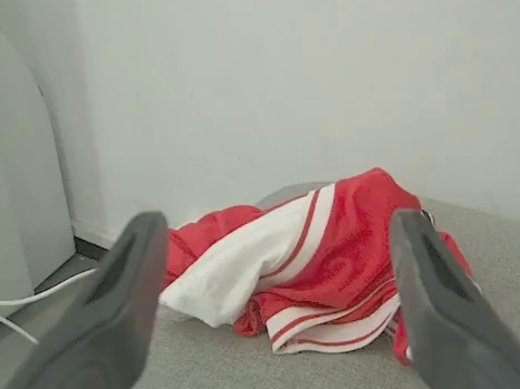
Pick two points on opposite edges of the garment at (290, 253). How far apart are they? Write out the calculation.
Actual span ≈ 9.5 cm
Edge pixels: (283, 353), (295, 198)
Apparent span = √((295 - 283)² + (353 - 198)²) = 155 px
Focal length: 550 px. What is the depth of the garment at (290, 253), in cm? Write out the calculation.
Depth = focal length × actual span / apparent span = 550 × 9.5 / 155 = 33.7 cm
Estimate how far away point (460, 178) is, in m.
0.643
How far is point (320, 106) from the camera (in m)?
0.696
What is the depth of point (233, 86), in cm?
75.1
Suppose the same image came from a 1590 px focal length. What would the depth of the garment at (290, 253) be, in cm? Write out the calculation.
Depth = focal length × actual span / apparent span = 1590 × 9.5 / 155 = 97.5 cm
